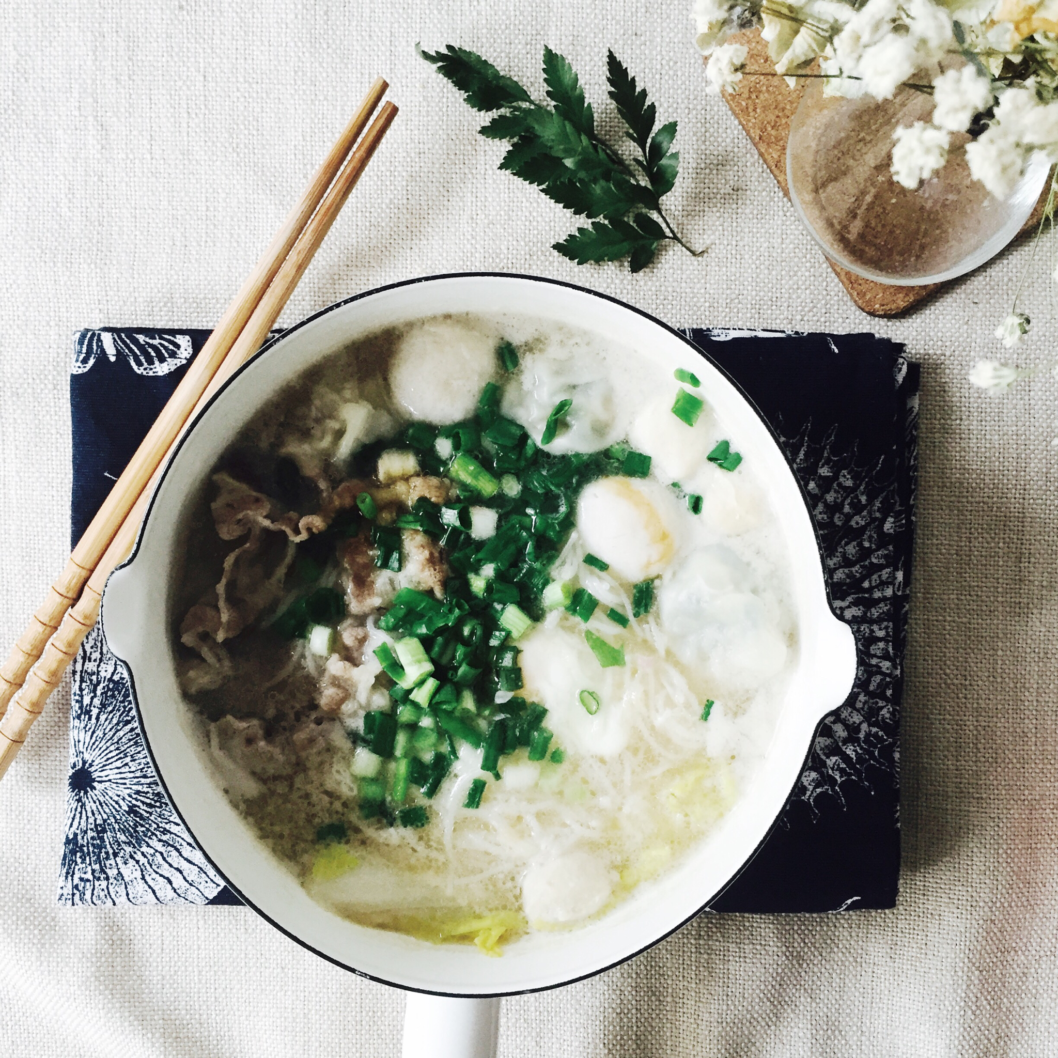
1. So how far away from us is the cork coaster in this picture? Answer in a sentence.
The depth is 0.402 m.
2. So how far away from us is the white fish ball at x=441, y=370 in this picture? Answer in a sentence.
The depth is 0.365 m.
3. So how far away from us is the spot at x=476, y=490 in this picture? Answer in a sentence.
The depth is 0.372 m.
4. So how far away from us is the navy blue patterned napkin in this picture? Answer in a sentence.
The depth is 0.391 m.
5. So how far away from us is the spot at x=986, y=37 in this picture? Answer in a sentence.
The depth is 0.307 m.
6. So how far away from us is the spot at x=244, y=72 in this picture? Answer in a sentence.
The depth is 0.415 m.
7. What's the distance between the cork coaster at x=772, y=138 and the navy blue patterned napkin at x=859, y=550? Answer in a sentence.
The distance is about 0.120 m.
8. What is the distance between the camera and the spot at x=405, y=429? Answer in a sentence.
It's about 0.374 m away.
